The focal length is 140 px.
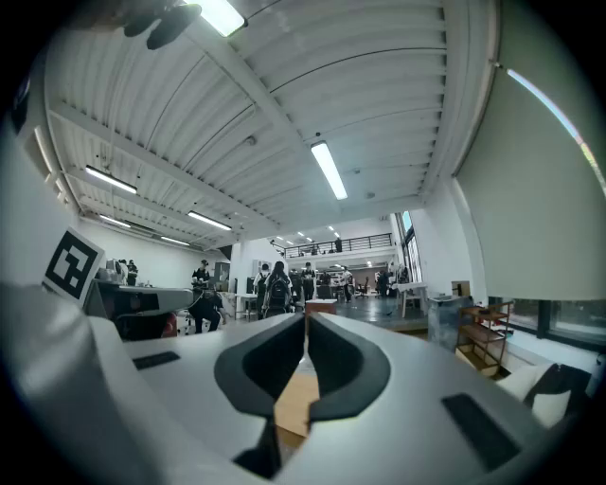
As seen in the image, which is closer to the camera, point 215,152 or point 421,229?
point 215,152

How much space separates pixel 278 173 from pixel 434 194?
2792 millimetres

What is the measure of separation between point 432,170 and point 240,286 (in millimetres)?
5488

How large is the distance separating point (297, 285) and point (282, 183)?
299.3 cm

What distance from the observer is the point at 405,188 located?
247.5 centimetres

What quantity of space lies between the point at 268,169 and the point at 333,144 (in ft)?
3.435

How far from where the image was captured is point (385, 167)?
198.5cm

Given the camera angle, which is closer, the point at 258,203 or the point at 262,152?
the point at 262,152

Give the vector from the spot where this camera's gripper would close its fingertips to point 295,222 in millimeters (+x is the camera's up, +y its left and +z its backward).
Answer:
(646, 260, -3807)

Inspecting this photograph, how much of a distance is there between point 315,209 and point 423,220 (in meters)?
2.562

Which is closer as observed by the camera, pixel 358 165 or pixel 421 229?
pixel 358 165

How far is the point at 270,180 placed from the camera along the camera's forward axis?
7.645 feet

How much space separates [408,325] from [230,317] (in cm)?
459.6

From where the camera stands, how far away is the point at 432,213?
225.8 cm

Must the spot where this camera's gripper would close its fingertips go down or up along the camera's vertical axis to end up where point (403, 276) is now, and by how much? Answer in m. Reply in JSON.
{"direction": "down", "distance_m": 0.703}

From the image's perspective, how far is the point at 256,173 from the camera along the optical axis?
2.145 m

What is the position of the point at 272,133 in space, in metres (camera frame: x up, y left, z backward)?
(1.348, 0.407, -1.473)

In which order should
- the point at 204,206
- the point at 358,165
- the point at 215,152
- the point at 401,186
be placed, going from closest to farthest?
1. the point at 215,152
2. the point at 358,165
3. the point at 401,186
4. the point at 204,206

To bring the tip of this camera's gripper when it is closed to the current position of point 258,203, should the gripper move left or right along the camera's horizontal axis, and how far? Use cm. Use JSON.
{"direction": "left", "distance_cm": 101.7}

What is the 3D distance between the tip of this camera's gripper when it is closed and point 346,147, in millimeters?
2161

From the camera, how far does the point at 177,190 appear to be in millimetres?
2288

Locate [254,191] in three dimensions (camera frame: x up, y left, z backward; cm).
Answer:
(100.8, 99.8, -261.2)

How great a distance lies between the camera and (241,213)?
10.367ft

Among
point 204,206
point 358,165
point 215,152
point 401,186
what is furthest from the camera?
point 204,206

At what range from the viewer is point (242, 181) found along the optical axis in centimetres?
229.2

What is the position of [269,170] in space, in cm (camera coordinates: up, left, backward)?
(115.9, 57.7, -210.7)

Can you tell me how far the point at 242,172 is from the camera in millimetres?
2097
